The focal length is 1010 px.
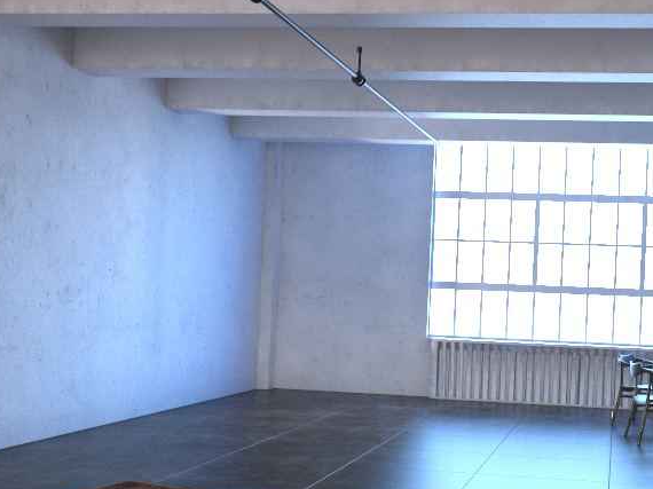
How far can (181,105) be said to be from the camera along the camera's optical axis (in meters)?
11.9

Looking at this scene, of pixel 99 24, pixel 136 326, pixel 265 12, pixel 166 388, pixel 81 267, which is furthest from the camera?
pixel 166 388

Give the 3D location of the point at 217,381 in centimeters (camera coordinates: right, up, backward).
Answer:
(-142, -181, -1359)

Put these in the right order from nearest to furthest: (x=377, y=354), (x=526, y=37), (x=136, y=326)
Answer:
1. (x=526, y=37)
2. (x=136, y=326)
3. (x=377, y=354)

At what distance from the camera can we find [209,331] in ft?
43.6

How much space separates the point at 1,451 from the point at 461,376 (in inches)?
275

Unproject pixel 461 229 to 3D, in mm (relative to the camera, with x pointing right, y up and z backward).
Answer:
(1948, 221, -14667)

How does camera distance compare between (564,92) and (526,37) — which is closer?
(526,37)

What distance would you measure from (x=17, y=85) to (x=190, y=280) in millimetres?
4040

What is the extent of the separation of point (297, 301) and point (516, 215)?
347 centimetres

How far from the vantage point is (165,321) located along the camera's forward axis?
12086 millimetres

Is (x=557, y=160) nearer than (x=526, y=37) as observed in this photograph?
No

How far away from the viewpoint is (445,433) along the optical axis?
35.0 feet

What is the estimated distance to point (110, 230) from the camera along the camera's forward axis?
10.8 meters

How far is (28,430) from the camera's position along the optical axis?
9458mm

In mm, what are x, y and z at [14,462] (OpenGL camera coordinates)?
(-2464, -1744, -8429)

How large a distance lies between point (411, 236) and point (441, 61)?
230 inches

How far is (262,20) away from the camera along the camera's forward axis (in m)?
7.82

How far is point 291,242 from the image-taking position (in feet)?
50.1

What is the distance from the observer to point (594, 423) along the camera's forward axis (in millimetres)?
11863

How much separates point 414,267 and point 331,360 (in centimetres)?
184

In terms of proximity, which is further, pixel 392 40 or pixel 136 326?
pixel 136 326

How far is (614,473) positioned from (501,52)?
12.5 ft
